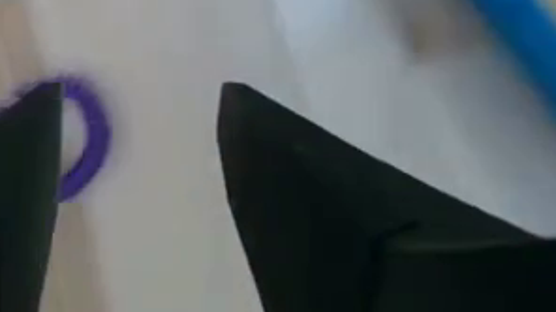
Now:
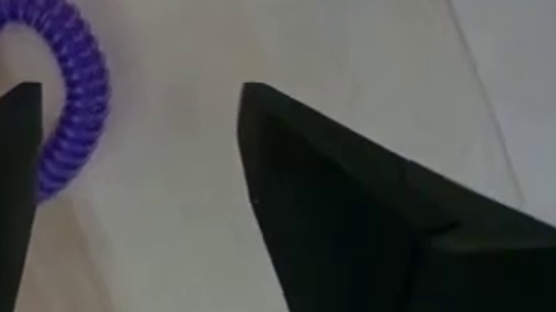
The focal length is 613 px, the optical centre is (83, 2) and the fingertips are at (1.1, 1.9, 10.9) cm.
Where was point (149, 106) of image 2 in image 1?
[135, 152]
